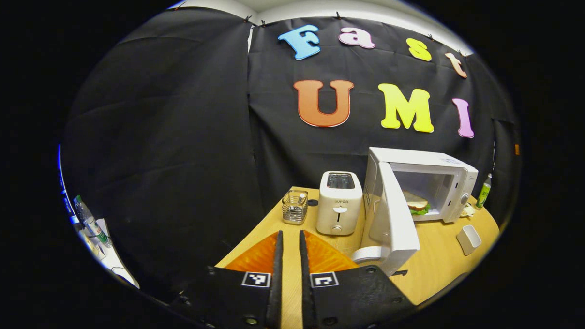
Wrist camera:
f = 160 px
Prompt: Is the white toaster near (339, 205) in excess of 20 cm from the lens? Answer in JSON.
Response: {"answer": true}

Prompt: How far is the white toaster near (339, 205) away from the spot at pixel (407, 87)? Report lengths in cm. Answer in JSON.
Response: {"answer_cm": 86.9}

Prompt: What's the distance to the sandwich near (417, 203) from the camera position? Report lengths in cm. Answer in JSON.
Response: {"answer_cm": 38.6}

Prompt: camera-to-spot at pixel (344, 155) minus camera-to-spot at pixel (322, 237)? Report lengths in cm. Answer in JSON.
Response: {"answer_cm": 37.6}

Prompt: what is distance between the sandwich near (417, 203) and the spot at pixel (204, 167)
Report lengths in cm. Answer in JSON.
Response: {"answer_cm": 87.0}

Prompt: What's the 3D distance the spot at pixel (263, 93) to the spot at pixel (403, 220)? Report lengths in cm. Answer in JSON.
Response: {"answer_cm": 89.2}

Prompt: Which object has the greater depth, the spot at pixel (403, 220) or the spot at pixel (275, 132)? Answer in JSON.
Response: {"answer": "spot at pixel (275, 132)"}

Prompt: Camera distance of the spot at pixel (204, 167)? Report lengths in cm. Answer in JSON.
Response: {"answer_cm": 62.5}

